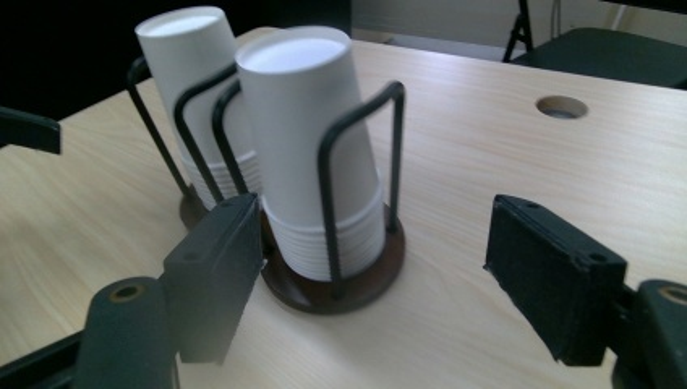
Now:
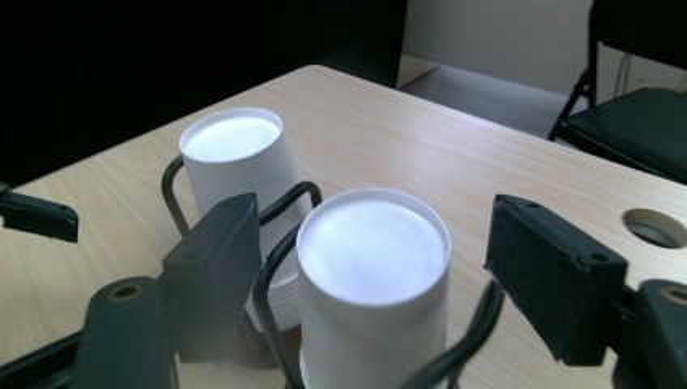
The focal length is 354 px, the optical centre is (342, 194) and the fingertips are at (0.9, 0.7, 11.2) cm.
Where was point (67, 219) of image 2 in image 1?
[50, 127]
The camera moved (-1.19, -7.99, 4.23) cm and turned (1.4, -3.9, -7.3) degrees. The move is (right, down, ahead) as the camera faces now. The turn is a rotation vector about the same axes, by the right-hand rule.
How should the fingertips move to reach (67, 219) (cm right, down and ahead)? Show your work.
Match in image 1: (50, 127)
Lens distortion: small
Corrected for the turn = (50, 127) rotated by (-1.4, 3.9, 7.3) degrees = (99, 106)
Parallax in y = 106 − 219 = -113 px
Pixels from centre = 106 − 194 = -88 px
Depth = (focal length × move down − pixels from centre × move ahead) / parallax = (354 × (-7.99) − (-88) × 4.23) / (-113) = (-2828.46 − (-372.24)) / (-113) = -2456.22 / (-113) = 21.7 cm
Right of the camera ≈ -17.1 cm
Down from the camera ≈ 1.6 cm
Offset = (right, down, depth) − fingertips = (-17.1, 1.6, 21.7) − (0.9, 0.7, 11.2) = (-18.0, 0.9, 10.5) cm
Would the fingertips close on that exact spot? no
